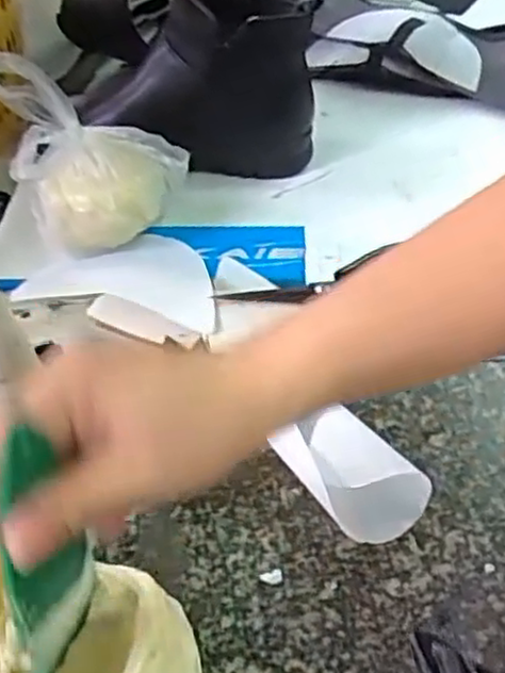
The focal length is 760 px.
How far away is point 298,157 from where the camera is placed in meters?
0.638

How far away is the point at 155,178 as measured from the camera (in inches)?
22.43

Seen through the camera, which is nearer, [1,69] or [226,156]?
[1,69]

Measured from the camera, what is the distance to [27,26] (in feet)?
2.426

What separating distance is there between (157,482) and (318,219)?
381 mm

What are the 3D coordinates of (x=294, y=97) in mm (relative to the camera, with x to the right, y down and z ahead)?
(33, -190, 602)

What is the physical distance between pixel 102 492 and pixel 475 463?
249 mm

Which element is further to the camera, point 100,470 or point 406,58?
point 406,58

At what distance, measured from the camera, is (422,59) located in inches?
27.37

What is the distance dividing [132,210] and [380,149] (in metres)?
0.240

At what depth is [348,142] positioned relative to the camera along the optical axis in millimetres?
673

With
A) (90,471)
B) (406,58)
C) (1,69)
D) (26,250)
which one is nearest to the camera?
(90,471)

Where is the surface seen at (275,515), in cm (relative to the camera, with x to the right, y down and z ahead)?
(1.2, 9.7, 41.6)

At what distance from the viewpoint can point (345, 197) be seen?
2.061ft

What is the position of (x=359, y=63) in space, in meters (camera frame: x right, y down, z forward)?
(0.102, -0.262, 0.723)

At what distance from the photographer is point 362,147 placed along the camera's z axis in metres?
0.667

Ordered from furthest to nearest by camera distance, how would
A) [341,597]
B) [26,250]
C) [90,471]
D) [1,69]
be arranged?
1. [26,250]
2. [1,69]
3. [341,597]
4. [90,471]

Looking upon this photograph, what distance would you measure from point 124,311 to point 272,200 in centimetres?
17.6

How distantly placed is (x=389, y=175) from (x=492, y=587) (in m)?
0.373

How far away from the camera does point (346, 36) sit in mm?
728

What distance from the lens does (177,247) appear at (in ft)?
1.941

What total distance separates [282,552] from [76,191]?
0.304 meters
